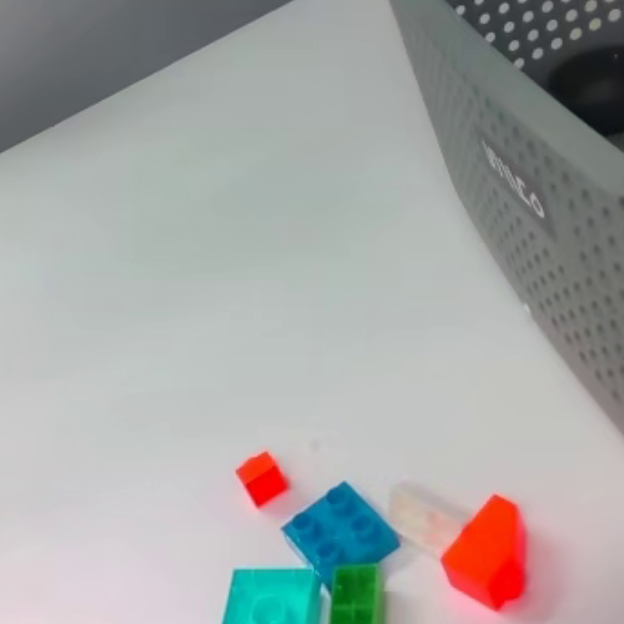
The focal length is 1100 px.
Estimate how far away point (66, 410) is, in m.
0.532
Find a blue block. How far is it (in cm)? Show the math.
Pixel: (338, 530)
Edges: (308, 563), (373, 510)
Size in the image = sqrt((373 - 308)^2 + (563 - 510)^2) = 84 px
Real size: about 3.0 cm
Depth = focal length * real size / size in the image = 1100 * 3.0 / 84 = 39.3 cm
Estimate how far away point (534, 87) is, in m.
0.307
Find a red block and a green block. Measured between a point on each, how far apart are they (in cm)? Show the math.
Red block: at (483, 563), depth: about 36.0 cm
Green block: at (358, 585), depth: about 37.7 cm
Offset in the image plane: about 4.0 cm
Depth offset = 37.7 - 36.0 = 1.7 cm
Total distance = sqrt(offset in the image plane^2 + depth offset^2) = sqrt(4.0^2 + 1.7^2) = 4.3 cm
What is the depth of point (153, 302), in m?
0.570
